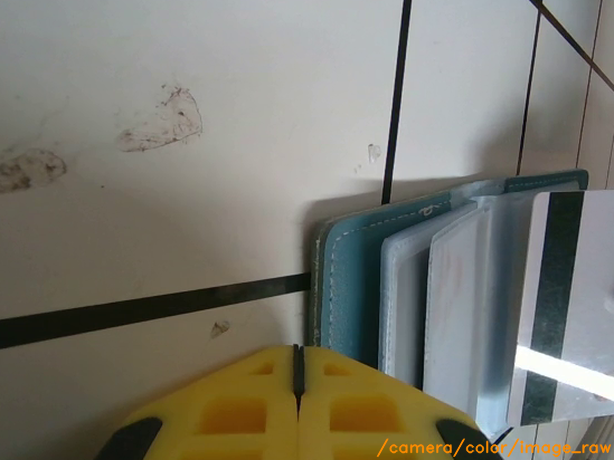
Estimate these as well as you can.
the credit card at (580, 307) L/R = right
